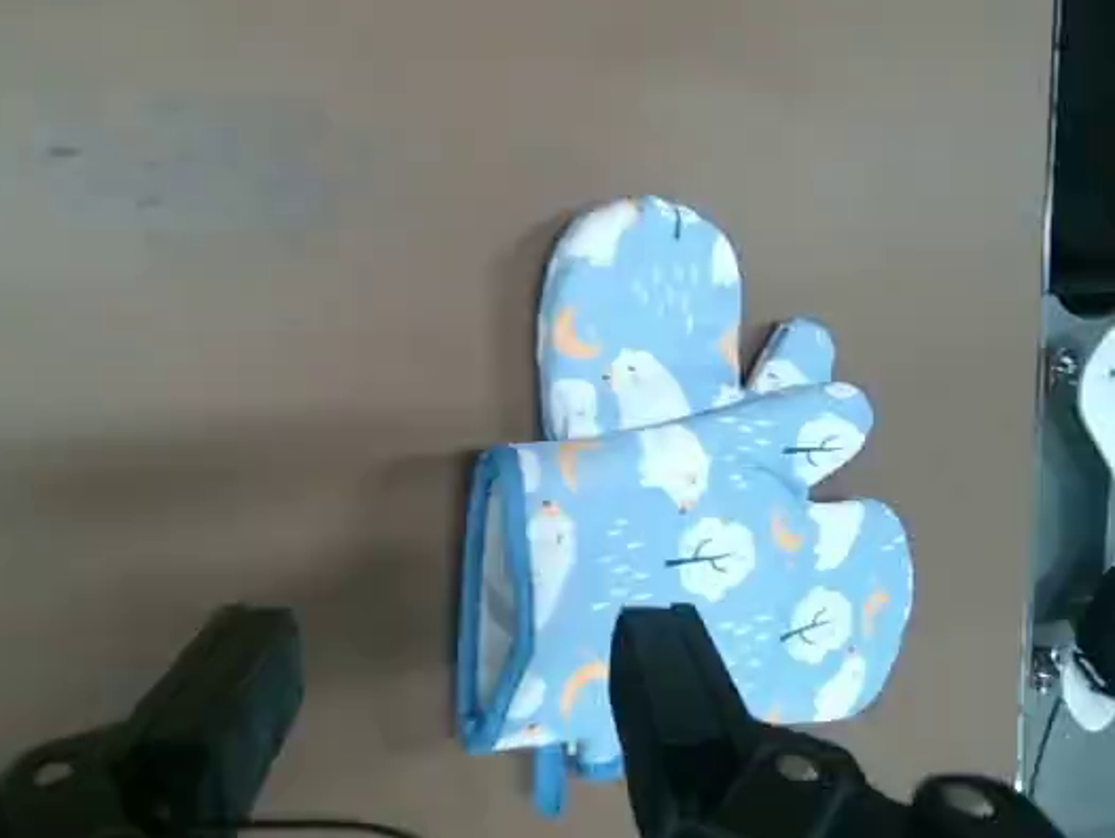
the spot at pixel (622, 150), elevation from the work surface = 0 centimetres
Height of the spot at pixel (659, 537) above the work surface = 4 centimetres
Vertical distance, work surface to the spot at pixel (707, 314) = 2 centimetres
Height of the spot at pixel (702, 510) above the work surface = 4 centimetres
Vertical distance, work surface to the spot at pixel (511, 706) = 5 centimetres
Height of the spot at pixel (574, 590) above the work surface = 5 centimetres
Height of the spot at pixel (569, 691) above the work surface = 5 centimetres
